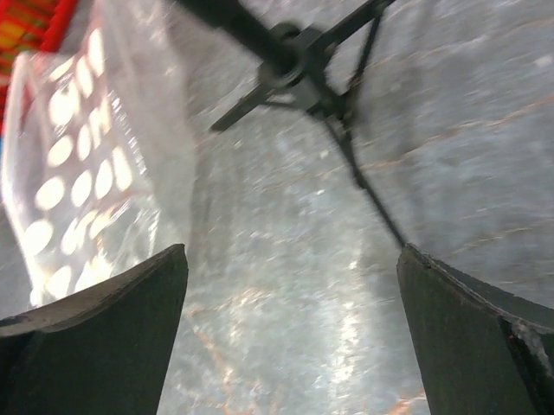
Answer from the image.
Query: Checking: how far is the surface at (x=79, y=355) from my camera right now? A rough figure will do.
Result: I'd say 8 centimetres.
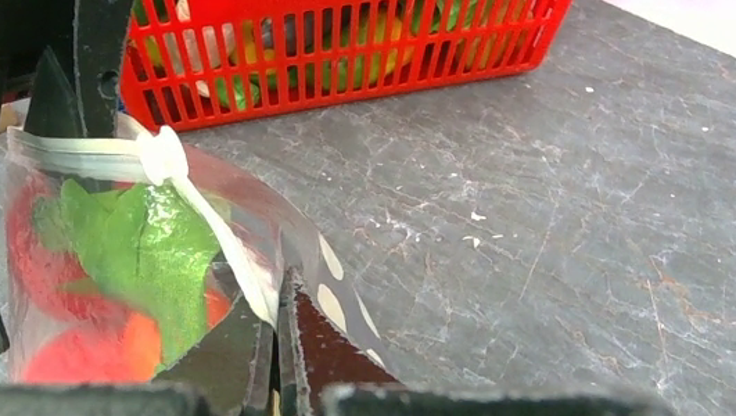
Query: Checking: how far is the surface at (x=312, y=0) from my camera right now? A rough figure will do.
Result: I'd say 44 centimetres.
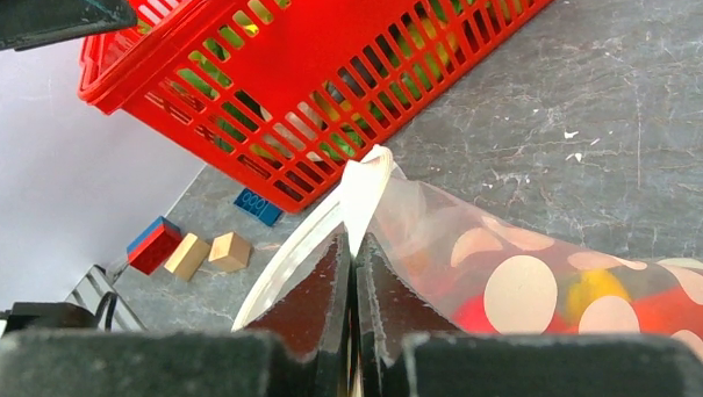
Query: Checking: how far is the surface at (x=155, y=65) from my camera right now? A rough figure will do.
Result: I'd say 37 centimetres.
